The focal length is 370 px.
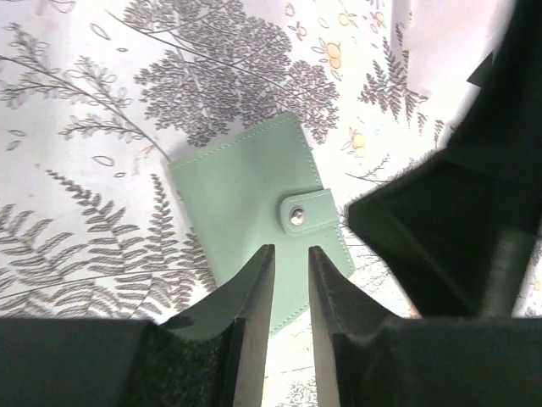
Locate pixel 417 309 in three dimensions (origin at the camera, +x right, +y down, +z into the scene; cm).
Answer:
(5.1, 3.7, 12.1)

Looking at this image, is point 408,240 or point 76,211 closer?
point 408,240

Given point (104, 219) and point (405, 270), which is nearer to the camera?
point (405, 270)

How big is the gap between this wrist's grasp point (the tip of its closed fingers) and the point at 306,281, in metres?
0.07

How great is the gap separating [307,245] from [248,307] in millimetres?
125

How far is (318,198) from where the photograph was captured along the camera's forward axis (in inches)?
7.97

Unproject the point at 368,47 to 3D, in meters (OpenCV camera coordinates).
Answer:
(0.068, -0.107, 0.246)

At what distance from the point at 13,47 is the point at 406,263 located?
7.13 inches

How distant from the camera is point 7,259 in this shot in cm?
15.8

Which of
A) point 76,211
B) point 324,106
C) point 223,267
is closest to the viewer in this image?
point 76,211

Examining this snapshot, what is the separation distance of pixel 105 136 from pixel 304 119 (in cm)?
11.1

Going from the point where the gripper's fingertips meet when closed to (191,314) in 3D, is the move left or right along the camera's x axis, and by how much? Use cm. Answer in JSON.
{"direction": "left", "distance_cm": 2.6}

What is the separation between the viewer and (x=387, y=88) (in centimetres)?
25.4

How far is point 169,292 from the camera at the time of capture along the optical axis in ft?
0.61

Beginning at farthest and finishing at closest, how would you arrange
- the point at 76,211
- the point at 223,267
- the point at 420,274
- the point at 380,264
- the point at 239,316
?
the point at 380,264, the point at 223,267, the point at 76,211, the point at 420,274, the point at 239,316

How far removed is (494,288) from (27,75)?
19.0 centimetres

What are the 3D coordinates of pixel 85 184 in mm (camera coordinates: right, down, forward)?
(-84, -9, 171)

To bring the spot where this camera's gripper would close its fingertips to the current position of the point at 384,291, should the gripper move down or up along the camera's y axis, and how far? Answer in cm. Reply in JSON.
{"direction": "down", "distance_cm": 4.2}

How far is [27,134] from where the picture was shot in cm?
16.1

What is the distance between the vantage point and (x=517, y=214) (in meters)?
0.07

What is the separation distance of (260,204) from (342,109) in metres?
0.09

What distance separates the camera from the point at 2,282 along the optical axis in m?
0.16

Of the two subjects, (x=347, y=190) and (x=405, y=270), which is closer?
(x=405, y=270)

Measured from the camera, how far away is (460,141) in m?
0.08

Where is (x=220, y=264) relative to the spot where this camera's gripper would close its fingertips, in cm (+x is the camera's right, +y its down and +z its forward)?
(-3.4, 1.1, 4.2)

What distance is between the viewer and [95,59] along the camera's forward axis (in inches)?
6.79

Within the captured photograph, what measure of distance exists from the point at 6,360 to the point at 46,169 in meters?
0.15
